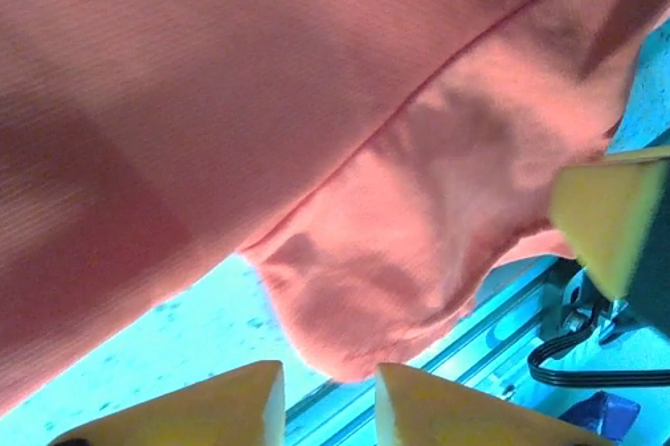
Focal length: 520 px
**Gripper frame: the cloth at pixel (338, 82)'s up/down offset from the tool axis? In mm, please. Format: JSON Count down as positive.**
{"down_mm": -44}

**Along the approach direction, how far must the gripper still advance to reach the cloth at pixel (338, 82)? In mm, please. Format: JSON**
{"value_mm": 47}

